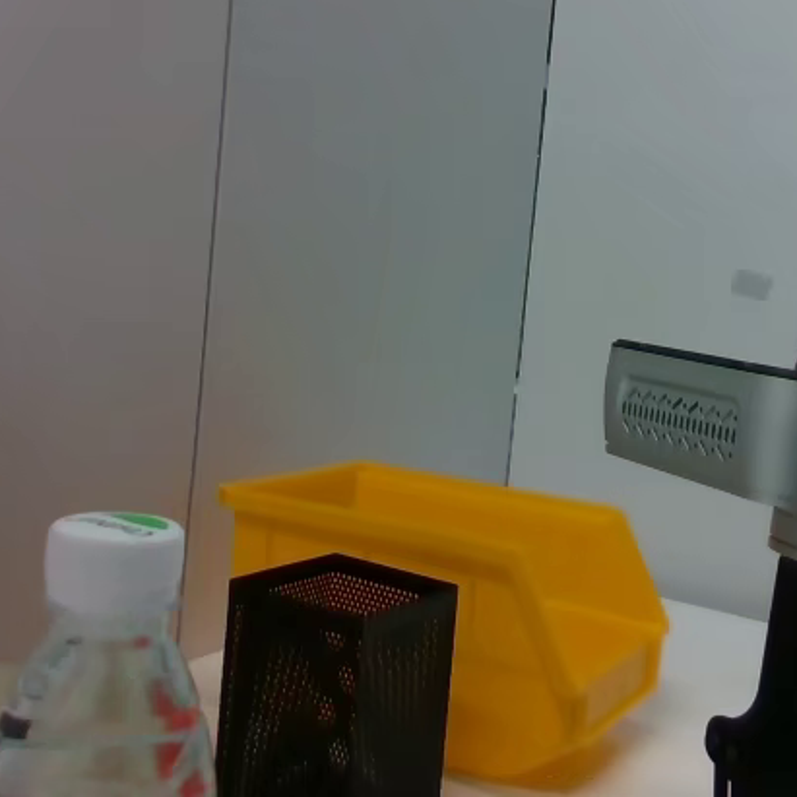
1. what depth is the bottle cap at 115,563 at
(Unit: cm)
27.9 centimetres
2. Give me the width of the bottle cap at 115,563, please. (Unit: cm)
3.1 centimetres
